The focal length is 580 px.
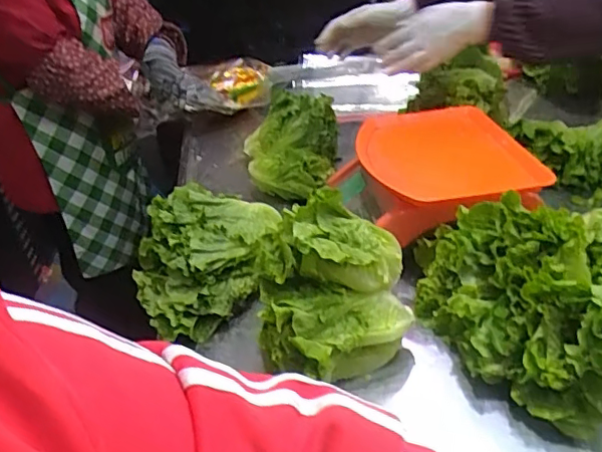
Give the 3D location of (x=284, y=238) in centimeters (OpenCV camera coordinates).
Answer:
(-1.9, 1.4, 65.9)

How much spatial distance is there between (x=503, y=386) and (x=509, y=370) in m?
0.02

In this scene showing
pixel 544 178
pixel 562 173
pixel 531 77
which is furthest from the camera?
pixel 531 77

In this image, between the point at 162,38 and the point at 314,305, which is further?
the point at 162,38

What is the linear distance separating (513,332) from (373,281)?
155 mm

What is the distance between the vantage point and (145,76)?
1197 mm

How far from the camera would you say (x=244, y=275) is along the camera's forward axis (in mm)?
783

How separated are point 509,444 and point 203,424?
433 millimetres

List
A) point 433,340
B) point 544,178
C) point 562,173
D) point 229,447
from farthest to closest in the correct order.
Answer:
point 562,173, point 544,178, point 433,340, point 229,447

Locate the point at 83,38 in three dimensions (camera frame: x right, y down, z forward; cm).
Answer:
(-45.3, -39.0, 120.0)

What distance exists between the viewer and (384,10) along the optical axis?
102.9 centimetres

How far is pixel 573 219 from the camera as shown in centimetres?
60.7

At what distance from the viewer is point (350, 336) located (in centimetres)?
63.1

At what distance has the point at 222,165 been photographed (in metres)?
1.40

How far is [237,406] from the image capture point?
27.1 cm

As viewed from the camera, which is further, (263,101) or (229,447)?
(263,101)

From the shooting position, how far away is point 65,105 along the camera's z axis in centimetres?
122.7

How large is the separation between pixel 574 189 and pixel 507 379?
0.53 meters

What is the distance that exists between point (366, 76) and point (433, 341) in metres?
1.03

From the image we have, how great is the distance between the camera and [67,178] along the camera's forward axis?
1285 mm

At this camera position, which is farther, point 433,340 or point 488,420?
point 433,340

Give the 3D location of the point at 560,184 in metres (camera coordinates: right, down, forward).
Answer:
(0.452, -0.073, 1.002)

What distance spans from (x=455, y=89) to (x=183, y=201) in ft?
2.15
